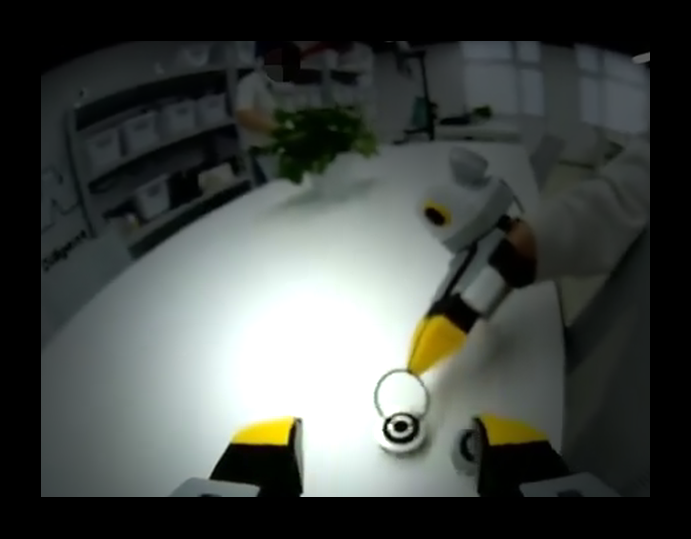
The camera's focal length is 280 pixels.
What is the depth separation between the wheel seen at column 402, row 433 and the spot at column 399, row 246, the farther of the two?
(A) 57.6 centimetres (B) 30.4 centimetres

B

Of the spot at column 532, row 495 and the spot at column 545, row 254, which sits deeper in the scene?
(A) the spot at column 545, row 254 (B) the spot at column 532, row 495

A

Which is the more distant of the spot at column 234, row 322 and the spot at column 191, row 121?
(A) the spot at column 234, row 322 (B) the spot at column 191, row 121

B

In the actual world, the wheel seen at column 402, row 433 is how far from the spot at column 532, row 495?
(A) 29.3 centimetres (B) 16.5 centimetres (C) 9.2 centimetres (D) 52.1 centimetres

B

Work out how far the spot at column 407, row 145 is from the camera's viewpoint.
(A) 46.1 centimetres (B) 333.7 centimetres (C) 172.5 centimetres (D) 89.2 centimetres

C

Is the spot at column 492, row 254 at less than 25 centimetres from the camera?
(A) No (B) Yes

B

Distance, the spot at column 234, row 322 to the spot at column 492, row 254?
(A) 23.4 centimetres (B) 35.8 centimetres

B

